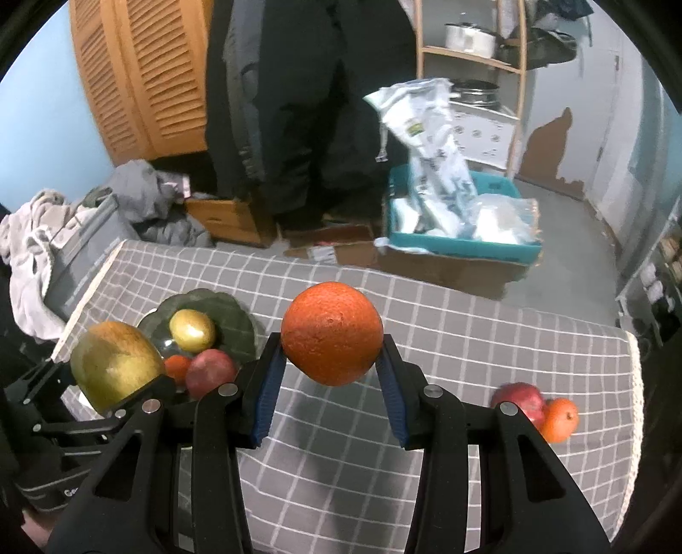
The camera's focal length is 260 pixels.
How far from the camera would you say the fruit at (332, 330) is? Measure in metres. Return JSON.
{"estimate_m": 0.10}
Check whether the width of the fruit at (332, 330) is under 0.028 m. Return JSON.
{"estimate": false}
